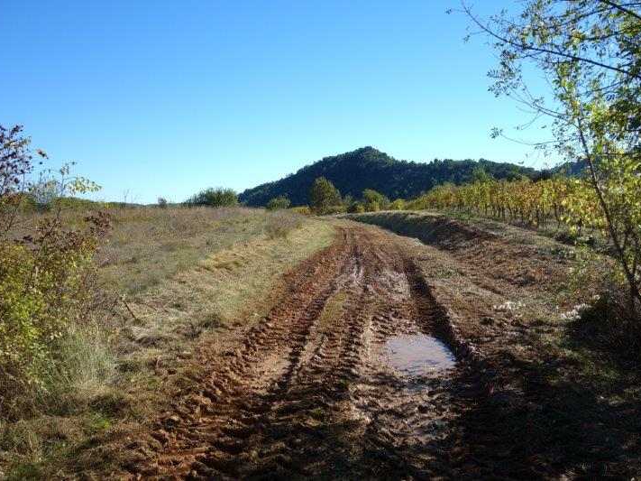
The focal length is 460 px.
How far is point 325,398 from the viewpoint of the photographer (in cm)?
600

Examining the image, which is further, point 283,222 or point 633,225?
point 283,222

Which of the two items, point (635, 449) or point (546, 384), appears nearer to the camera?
point (635, 449)

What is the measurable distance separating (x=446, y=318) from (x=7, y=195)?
8047mm

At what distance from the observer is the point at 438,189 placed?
60.1 metres

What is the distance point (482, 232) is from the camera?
910 inches

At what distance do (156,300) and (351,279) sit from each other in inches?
250

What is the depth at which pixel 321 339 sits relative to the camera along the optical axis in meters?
8.52

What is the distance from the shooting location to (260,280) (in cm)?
1377

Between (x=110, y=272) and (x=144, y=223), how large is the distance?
629 inches

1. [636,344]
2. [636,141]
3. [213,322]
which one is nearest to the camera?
[636,141]

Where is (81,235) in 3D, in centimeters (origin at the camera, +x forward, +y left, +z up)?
(686, 358, 8)

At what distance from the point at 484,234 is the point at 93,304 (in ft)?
62.6

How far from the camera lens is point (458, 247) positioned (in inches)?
878

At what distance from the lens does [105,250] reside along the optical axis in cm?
1706

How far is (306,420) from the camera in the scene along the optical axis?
17.9 ft

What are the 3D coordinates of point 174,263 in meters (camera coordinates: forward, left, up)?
(13.33, 4.25, -0.68)

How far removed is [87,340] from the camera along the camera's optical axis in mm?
6785

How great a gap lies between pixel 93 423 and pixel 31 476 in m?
0.97

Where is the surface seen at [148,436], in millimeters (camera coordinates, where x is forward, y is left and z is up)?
(5158, 1941, -2206)

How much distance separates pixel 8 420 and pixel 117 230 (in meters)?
20.4

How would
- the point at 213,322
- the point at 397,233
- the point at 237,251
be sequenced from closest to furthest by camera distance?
the point at 213,322 → the point at 237,251 → the point at 397,233

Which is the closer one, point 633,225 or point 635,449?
point 635,449
